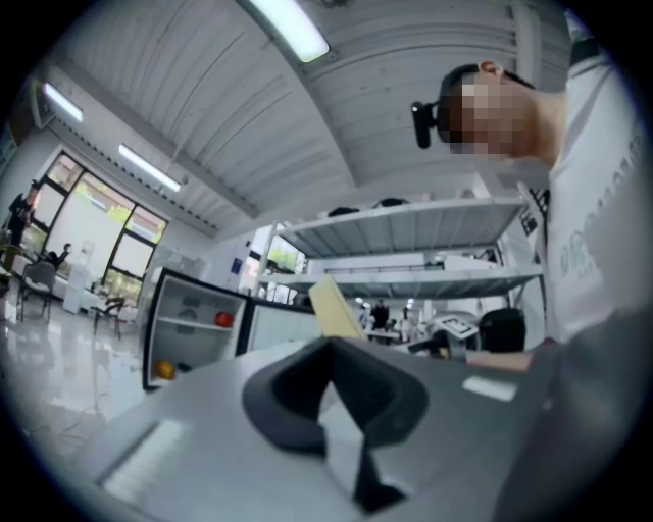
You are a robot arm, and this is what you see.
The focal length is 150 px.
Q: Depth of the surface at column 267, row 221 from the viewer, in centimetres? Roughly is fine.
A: 251
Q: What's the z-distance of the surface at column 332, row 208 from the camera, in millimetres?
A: 1908
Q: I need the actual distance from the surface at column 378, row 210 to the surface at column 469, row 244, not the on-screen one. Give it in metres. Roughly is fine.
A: 0.91
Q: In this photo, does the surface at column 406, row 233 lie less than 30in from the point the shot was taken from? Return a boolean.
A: false
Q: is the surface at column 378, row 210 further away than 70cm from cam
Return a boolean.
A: true
